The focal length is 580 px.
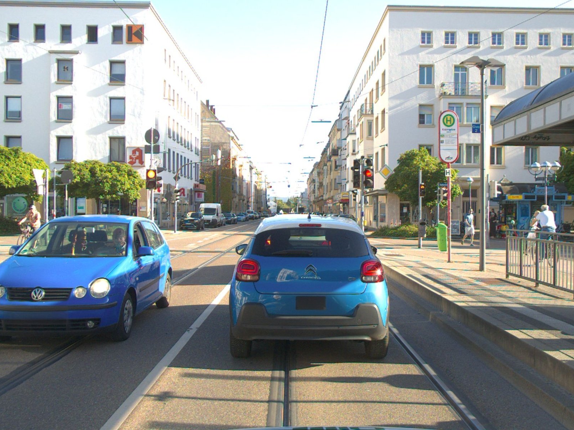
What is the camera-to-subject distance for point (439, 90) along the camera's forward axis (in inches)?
1898

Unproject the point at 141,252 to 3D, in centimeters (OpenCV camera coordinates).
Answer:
(-196, 48, 788)

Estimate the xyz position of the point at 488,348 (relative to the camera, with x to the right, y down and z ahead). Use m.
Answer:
(2.11, 1.33, 5.99)

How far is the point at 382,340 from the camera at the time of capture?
5.99m

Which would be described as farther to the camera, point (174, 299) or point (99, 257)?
point (174, 299)

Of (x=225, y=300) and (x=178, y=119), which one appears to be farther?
(x=178, y=119)

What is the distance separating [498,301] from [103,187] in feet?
110

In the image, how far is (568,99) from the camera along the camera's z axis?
6.26 meters

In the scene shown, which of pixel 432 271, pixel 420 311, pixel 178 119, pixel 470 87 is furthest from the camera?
pixel 178 119

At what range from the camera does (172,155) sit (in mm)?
58261

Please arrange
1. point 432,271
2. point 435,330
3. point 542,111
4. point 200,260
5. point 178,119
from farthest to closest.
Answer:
point 178,119, point 200,260, point 432,271, point 435,330, point 542,111

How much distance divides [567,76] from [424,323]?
11.7 ft

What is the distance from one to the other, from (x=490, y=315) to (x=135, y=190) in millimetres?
36188

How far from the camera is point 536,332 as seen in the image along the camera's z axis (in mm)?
5740

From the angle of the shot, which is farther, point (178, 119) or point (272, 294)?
point (178, 119)

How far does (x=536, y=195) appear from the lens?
37.7 m

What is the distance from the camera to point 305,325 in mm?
5694

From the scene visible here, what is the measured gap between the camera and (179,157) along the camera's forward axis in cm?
6220

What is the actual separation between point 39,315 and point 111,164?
34926 mm

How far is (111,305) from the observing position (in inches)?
267

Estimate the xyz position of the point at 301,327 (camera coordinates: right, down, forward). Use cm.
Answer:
(14, 106, 572)

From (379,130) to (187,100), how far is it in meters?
24.4

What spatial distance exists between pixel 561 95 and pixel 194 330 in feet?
16.9
